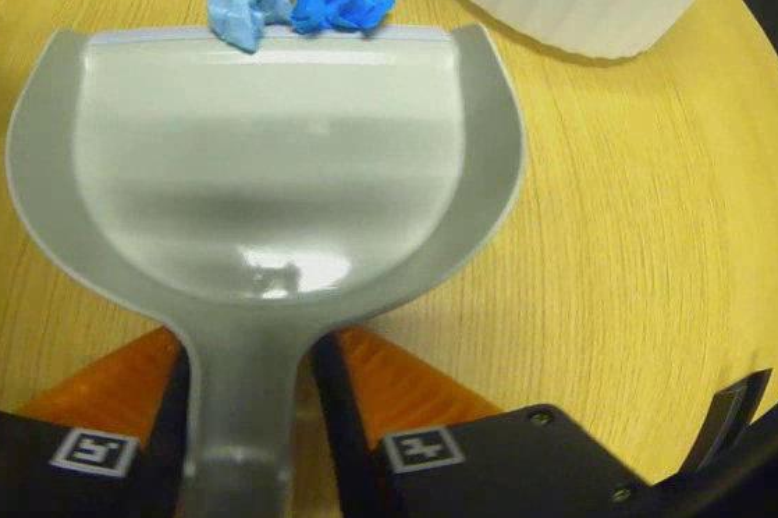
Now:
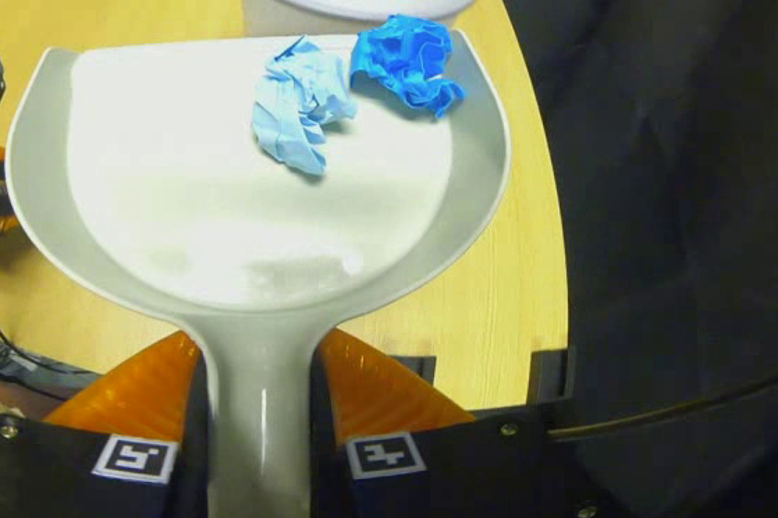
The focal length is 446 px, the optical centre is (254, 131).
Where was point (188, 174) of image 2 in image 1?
moved
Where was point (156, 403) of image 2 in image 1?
on the gripper
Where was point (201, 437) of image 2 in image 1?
on the gripper
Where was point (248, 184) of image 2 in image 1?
moved
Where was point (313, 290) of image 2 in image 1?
moved
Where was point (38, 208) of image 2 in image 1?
moved
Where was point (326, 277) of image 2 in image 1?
moved
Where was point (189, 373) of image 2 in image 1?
on the gripper
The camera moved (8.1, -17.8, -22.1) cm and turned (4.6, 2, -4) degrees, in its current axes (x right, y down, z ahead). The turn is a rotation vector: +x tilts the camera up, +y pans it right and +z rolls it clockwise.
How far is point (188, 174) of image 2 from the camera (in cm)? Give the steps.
In image 1: it moved, so can't triangulate
Depth ≈ 17.5 cm
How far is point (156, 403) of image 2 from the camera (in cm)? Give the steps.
In image 1: it moves with the camera, so can't triangulate
Depth ≈ 8.8 cm
